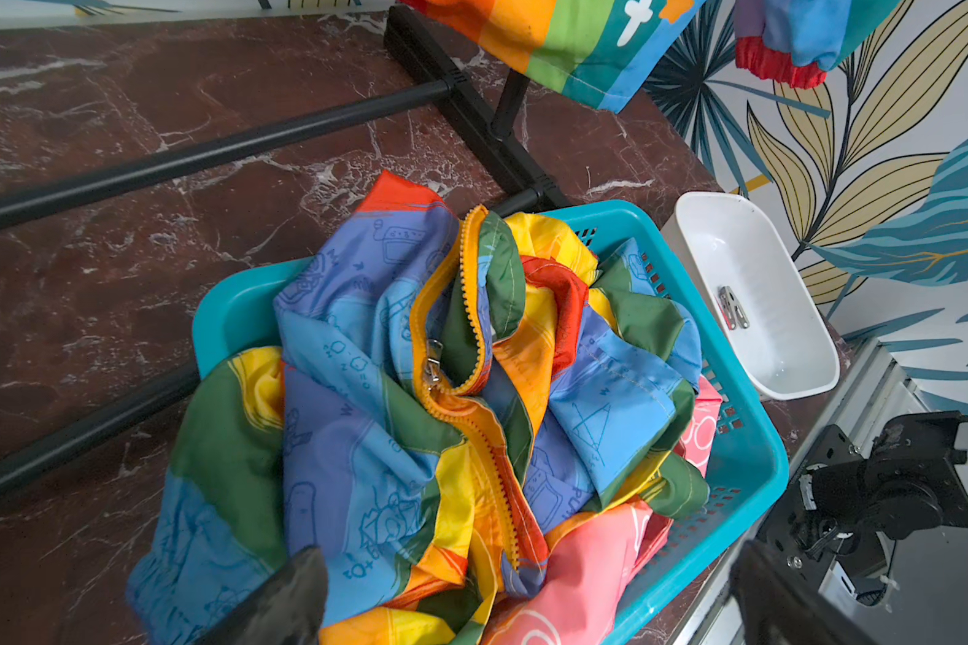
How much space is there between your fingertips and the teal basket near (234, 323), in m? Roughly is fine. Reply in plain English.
The separation between the fingertips and the teal basket near (234, 323) measures 0.22 m.
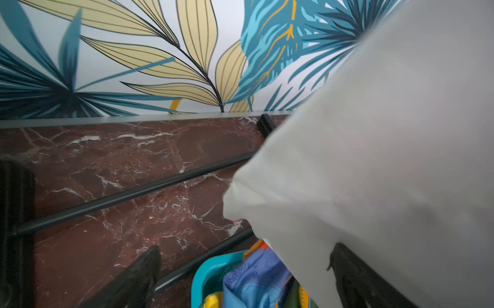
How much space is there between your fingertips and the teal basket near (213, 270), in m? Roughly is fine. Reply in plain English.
The separation between the fingertips and the teal basket near (213, 270) measures 0.19 m.
